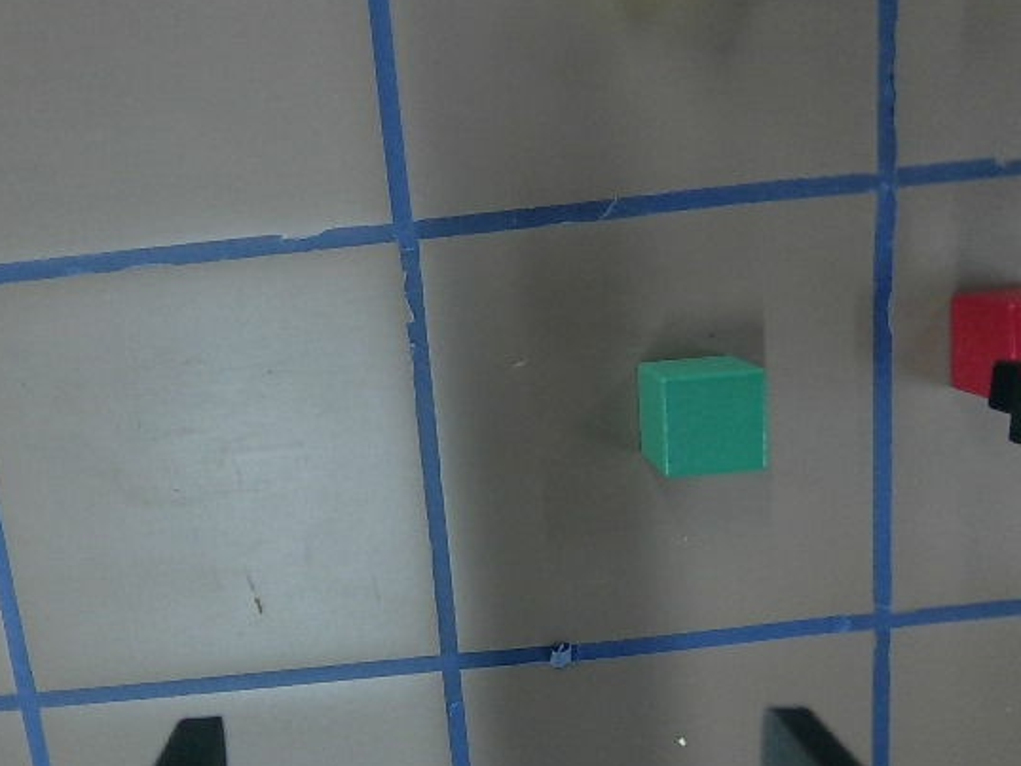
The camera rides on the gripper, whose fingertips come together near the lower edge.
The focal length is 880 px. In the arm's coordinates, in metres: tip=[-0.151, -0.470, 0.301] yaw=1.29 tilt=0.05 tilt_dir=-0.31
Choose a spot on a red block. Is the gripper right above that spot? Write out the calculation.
Red block: at (985, 319)
Where the gripper would land: (447, 429)
Offset right in the image ≈ 0.262 m
Offset up in the image ≈ 0.054 m
Image right, in the arm's axes = (cos(yaw), sin(yaw)) = (cos(1.29), sin(1.29)) = (0.277, 0.961)
Image up, in the arm's axes = (-sin(yaw), cos(yaw)) = (-0.961, 0.277)
Move = offset right × image right + offset up × image up = 0.262 × (0.277, 0.961) + 0.054 × (-0.961, 0.277) = (0.021, 0.267) m
Target = tip + move = (-0.151, -0.470) + (0.021, 0.267) = (-0.130, -0.203) m
Length of the move = √(0.021² + 0.267²) = 0.268 m
Lined up (within 0.02 m)? 0.268 ≥ 0.02, so no
